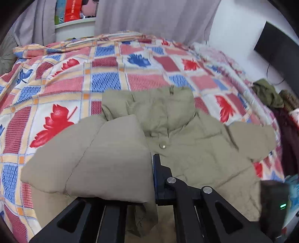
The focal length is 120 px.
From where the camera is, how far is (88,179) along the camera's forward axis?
0.06 meters

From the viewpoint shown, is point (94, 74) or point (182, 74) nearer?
point (94, 74)

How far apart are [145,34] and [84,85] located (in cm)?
69.6

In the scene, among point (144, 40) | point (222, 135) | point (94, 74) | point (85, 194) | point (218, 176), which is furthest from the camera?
point (144, 40)

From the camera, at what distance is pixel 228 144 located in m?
0.27

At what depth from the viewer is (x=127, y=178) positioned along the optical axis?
6.8 cm

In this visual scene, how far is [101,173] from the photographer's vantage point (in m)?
0.07

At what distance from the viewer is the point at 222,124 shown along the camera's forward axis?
0.33 meters

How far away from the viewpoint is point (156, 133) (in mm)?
249

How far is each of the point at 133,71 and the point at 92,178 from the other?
406 millimetres

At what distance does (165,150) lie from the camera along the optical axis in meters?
0.24

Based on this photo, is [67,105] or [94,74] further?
[94,74]

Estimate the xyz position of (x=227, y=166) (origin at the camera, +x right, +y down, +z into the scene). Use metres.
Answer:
(0.192, 0.099, 0.231)

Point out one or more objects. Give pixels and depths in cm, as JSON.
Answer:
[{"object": "bedspread", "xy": [105, 78], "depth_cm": 33.3}]

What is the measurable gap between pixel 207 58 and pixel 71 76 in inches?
37.36

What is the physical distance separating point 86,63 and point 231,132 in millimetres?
532

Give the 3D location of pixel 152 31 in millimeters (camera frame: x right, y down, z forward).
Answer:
(17, -762, 677)

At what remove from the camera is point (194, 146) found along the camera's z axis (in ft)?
0.83
